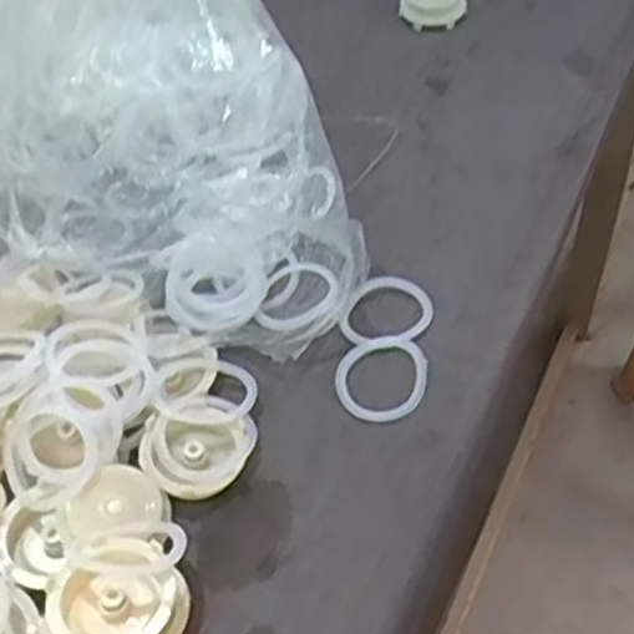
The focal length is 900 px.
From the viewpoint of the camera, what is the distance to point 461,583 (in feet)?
3.847

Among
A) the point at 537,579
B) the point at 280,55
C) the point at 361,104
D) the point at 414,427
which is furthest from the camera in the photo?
the point at 537,579

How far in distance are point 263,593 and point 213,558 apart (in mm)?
34

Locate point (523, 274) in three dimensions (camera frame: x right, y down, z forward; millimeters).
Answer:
(142, -29, 610)

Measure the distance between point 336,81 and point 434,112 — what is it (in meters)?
0.124

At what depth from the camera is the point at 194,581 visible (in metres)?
0.466

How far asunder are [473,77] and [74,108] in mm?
319

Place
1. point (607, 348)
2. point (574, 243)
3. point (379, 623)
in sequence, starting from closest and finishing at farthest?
point (379, 623), point (574, 243), point (607, 348)

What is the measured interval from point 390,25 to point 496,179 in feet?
0.778

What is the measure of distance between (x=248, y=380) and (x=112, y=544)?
14.1cm

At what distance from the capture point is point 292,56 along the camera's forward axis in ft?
2.198

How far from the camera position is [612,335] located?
1510 mm

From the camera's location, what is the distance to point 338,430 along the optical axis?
1.721ft

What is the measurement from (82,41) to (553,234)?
376 millimetres

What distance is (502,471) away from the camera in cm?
127.3

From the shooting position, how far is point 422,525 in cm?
48.1

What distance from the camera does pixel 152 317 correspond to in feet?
1.905

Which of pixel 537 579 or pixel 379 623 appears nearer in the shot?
pixel 379 623

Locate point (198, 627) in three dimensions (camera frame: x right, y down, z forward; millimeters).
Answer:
(-60, 156, 451)

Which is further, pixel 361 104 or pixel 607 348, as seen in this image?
pixel 607 348

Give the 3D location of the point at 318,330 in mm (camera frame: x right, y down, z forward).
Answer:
(1, 8, 551)

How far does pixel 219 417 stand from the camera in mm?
518

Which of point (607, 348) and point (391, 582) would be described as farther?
point (607, 348)
